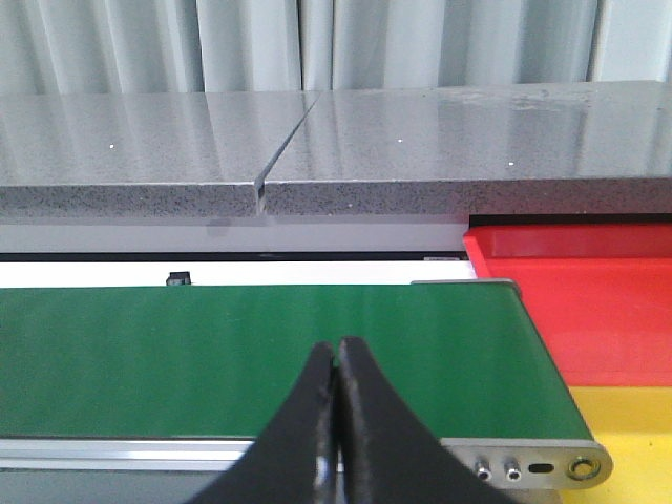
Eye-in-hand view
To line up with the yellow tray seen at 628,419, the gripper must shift right.
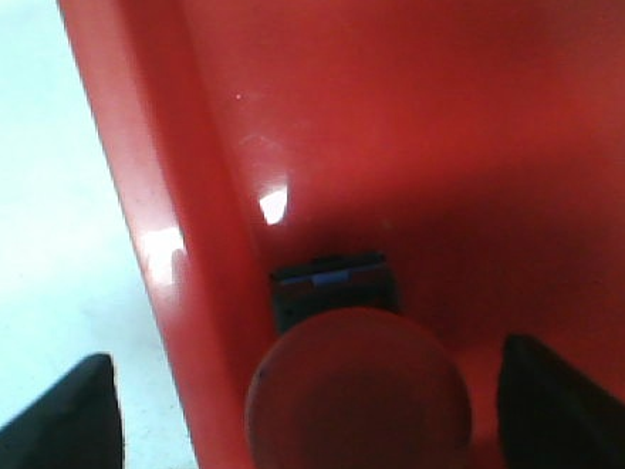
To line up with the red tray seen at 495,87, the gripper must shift right.
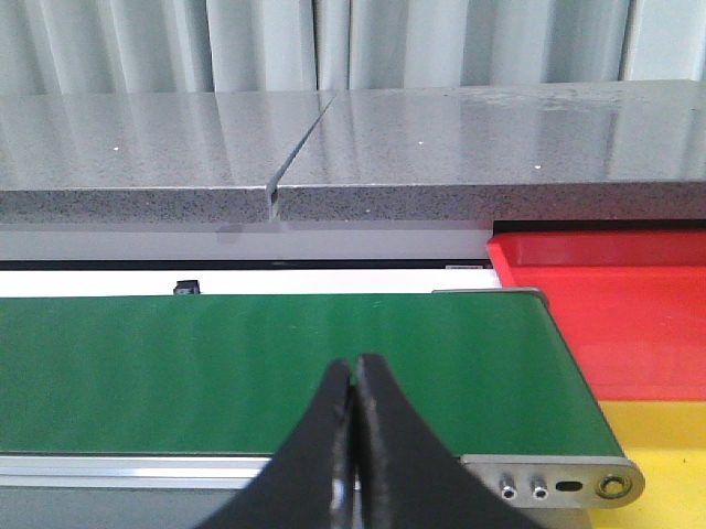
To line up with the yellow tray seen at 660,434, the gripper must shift right.
